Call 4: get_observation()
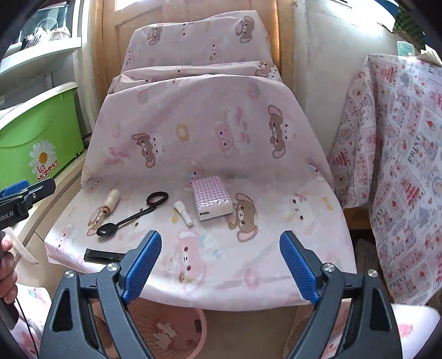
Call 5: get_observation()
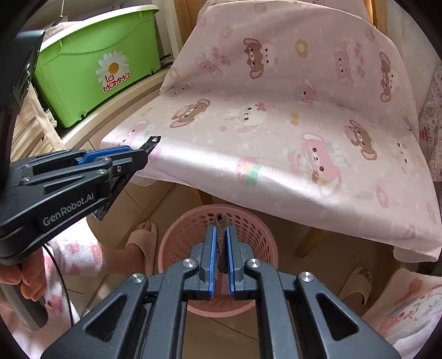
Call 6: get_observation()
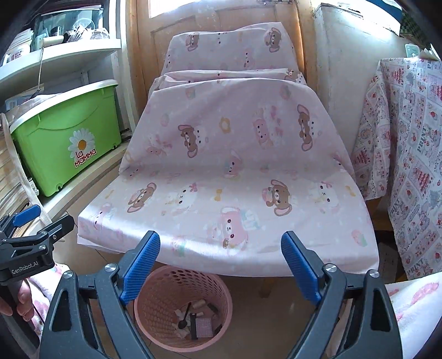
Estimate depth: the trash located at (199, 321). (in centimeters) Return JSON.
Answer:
{"answer_cm": 41.6}
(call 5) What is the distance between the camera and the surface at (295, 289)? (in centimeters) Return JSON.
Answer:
{"answer_cm": 6.0}
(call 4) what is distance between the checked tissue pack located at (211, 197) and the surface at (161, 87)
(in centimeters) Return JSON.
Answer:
{"answer_cm": 21.1}
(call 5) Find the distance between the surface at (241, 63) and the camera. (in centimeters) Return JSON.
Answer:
{"answer_cm": 27.4}
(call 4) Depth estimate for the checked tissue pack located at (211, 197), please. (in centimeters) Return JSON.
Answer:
{"answer_cm": 25.4}
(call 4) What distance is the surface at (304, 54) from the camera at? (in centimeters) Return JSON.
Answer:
{"answer_cm": 29.4}
